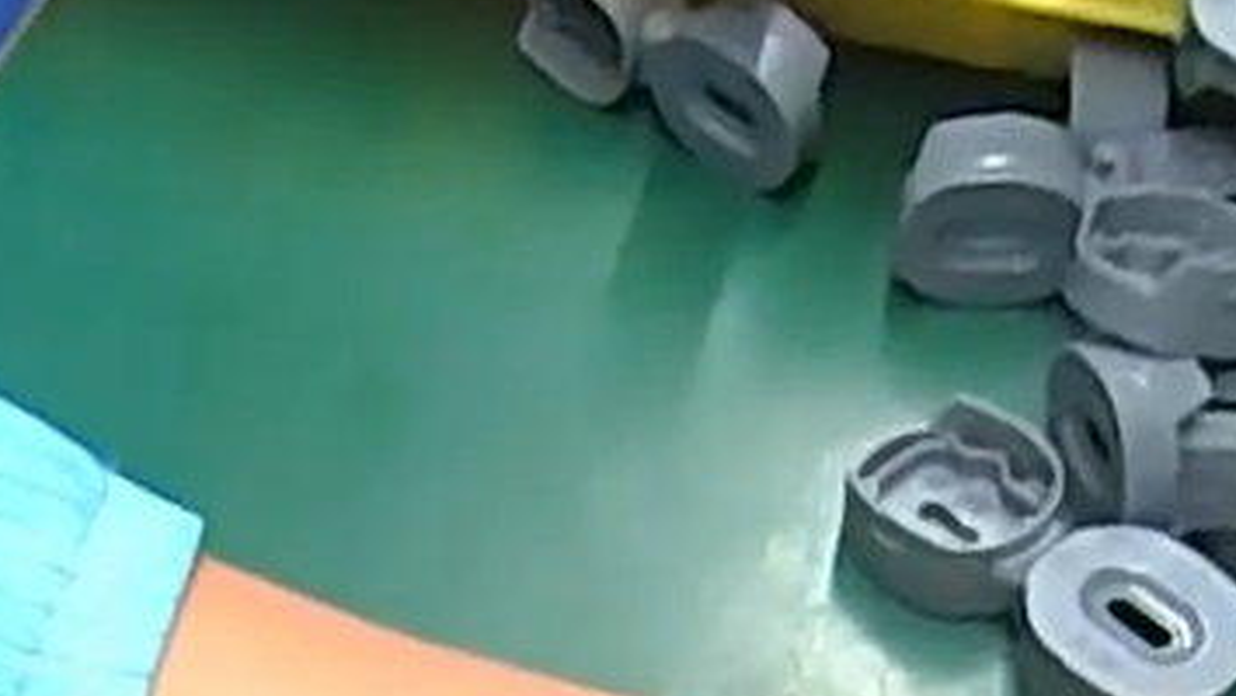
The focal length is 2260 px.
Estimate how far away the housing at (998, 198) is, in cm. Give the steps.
Opposite edges: (987, 113), (987, 306)
Physical size ~ 2.8 cm
Size in pixels = 306 - 113 = 193 px
Distance from the camera = focal length * physical size / size in pixels = 2260 * 2.8 / 193 = 32.8 cm
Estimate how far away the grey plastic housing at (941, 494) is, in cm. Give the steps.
Opposite edges: (842, 518), (1067, 518)
Physical size ~ 2.9 cm
Size in pixels = 1067 - 842 = 225 px
Distance from the camera = focal length * physical size / size in pixels = 2260 * 2.9 / 225 = 29.1 cm
